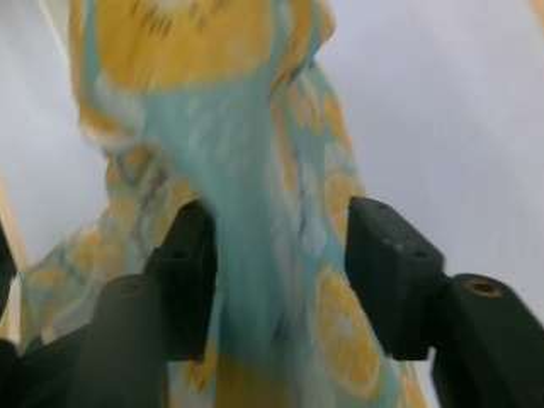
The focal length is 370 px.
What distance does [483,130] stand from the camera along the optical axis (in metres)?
0.333

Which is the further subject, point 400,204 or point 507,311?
point 400,204

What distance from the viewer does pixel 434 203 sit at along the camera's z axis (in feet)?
1.081

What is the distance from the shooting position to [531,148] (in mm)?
333

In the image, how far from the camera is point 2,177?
324mm

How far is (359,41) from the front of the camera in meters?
0.334

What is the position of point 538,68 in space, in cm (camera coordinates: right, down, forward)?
(23.2, -11.8, 33.6)

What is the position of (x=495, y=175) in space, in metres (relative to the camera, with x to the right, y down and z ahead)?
(0.193, -0.024, 0.331)

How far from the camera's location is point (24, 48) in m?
0.326

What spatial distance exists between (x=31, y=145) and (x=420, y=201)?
0.353m

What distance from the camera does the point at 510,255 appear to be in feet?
1.079

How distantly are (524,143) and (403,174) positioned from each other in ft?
0.353

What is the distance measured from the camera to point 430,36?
13.21 inches

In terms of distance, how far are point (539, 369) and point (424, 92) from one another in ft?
1.050

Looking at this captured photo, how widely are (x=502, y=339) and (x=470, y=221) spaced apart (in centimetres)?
30.3

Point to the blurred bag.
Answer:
[186,33]

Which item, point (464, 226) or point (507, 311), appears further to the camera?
point (464, 226)
